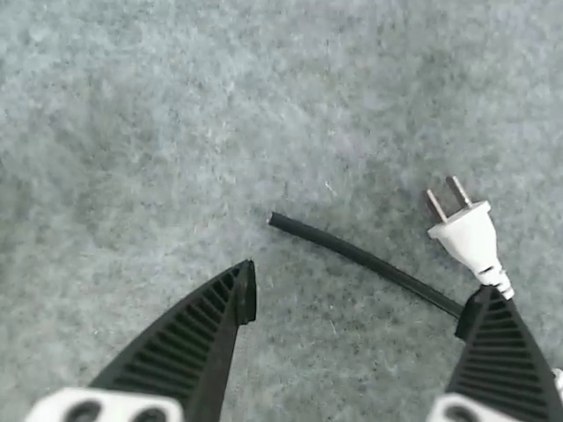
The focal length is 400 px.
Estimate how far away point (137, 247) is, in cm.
15.2
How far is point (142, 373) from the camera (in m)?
0.078
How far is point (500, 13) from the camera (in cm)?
18.1
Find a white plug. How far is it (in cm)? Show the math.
Location: (466, 233)
Endpoints: (456, 259), (491, 220)
Size in pixels = √((491 - 456)² + (259 - 220)²) = 52 px
Physical size ≈ 2.0 cm
Distance = focal length × physical size / size in pixels = 400 × 2.0 / 52 = 15.4 cm
